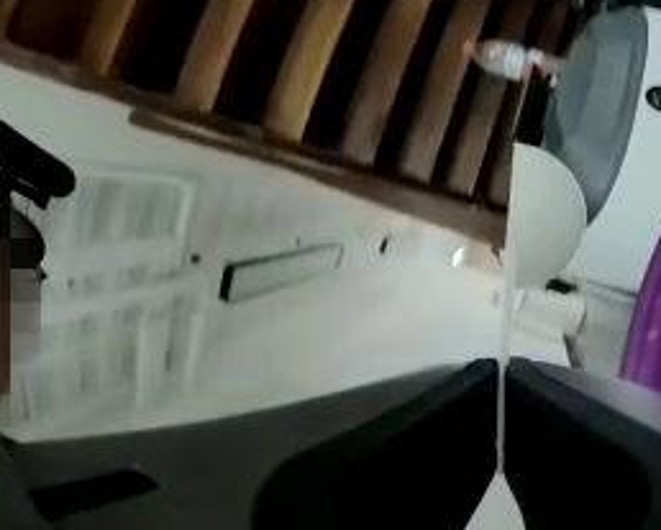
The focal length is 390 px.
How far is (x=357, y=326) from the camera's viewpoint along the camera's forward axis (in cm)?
351.0

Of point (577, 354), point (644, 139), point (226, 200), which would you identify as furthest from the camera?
point (577, 354)

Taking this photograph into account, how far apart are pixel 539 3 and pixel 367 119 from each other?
3.448ft

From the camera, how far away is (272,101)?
3.857ft

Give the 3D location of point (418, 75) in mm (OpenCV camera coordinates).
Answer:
(300, -725, 1363)

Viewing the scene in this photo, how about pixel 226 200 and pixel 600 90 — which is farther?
pixel 226 200

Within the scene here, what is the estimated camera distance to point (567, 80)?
0.45 m

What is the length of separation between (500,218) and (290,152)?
0.94 metres

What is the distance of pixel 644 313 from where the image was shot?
0.14 m

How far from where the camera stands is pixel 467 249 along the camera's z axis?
565.9cm

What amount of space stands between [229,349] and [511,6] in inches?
102.64

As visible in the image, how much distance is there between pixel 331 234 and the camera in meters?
3.55

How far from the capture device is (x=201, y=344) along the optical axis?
2.10m

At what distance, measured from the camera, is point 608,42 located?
421 mm

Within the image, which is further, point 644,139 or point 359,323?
point 359,323

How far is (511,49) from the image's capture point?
2.074 ft

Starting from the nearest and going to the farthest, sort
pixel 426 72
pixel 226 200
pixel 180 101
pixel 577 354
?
pixel 180 101 → pixel 426 72 → pixel 226 200 → pixel 577 354

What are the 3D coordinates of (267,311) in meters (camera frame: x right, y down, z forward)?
(-0.482, 0.353, 3.223)

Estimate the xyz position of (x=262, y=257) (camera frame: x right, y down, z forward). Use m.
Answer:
(-0.370, -0.038, 2.275)

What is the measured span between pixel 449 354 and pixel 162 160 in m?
2.65

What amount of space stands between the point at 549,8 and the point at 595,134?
5.136ft

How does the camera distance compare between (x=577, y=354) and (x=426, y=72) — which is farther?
(x=577, y=354)

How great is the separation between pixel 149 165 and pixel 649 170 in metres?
1.55
